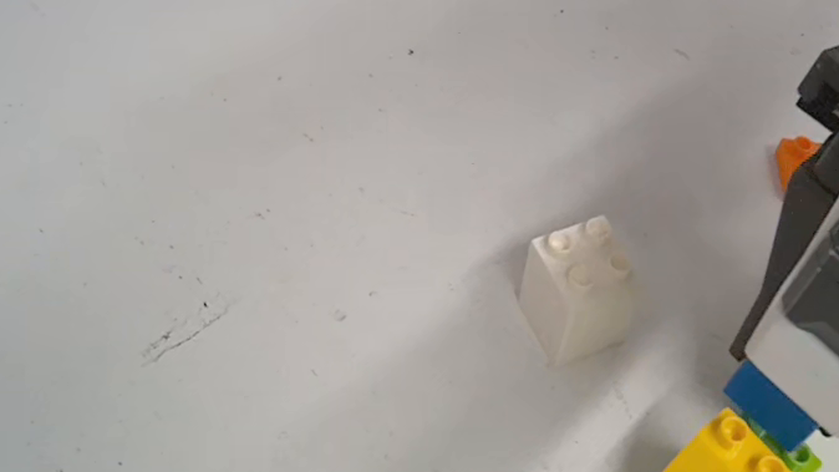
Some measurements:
**From where this photo was taken, how far away is the white brick? [cm]**
28.8 cm or so.

**Is the white brick more than 9 cm in width?**
no

